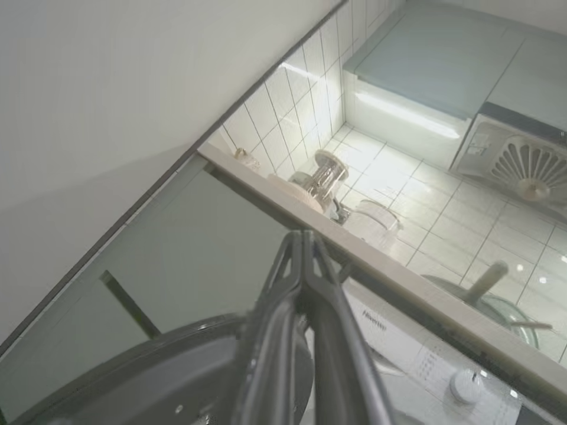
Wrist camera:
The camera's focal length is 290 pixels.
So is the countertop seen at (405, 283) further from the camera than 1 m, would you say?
No
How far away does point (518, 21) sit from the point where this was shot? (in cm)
93.2 cm
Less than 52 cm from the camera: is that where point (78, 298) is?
No
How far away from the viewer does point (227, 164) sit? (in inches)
30.1 in
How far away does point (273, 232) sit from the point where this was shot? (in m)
0.688 m
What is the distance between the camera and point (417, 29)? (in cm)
106.3 cm
